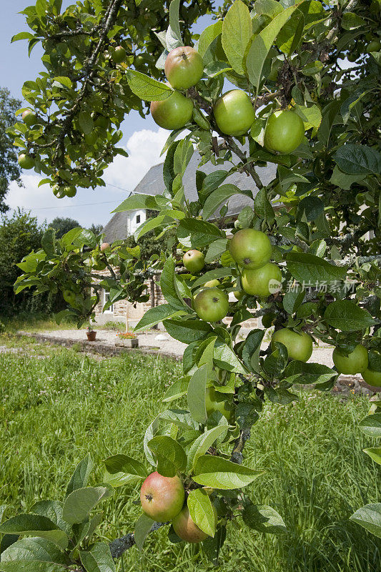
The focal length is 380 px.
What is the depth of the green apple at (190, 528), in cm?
66.4
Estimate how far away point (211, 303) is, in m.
0.818
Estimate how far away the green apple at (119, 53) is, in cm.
272.5
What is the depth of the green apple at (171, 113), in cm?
66.5
